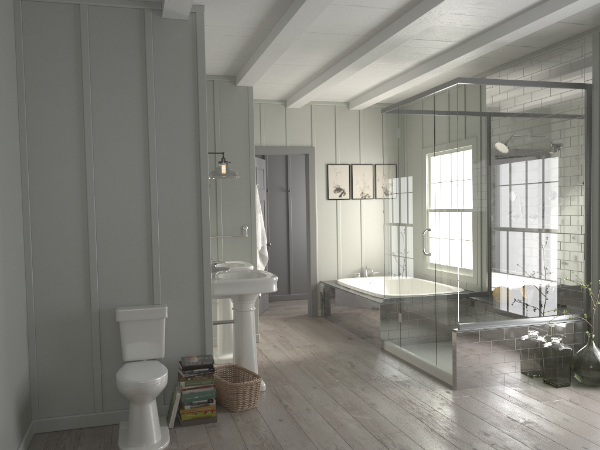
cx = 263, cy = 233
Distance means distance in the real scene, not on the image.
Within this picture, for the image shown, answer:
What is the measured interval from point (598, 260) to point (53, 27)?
4.35 m

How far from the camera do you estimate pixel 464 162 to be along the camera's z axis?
392 cm

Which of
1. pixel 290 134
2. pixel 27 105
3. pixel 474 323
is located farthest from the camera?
pixel 290 134

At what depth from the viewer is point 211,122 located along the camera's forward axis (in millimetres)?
5295

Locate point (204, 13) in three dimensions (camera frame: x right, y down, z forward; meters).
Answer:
(-0.41, -1.53, 3.61)

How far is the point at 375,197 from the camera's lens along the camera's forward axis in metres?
6.89

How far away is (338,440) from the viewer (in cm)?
312

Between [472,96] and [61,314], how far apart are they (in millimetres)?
3333

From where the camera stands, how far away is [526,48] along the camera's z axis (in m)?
4.60

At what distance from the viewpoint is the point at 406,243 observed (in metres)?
4.68

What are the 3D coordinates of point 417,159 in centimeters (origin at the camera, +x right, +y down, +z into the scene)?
(132, -63, 446)

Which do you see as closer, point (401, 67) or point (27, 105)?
point (27, 105)

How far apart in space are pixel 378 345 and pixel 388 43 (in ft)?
9.34

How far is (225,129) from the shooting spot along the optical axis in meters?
5.33

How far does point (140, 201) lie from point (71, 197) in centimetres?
43

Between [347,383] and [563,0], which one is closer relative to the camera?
[563,0]

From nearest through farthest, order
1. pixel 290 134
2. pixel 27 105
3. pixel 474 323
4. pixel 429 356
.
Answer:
pixel 27 105
pixel 474 323
pixel 429 356
pixel 290 134

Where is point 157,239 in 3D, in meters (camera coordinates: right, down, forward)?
(-0.71, 0.05, 3.46)

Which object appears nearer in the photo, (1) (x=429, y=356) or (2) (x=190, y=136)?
(2) (x=190, y=136)

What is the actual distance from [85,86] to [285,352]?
3066 millimetres

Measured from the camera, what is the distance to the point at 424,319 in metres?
4.43

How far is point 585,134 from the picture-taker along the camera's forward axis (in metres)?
4.19

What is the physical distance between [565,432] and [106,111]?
138 inches
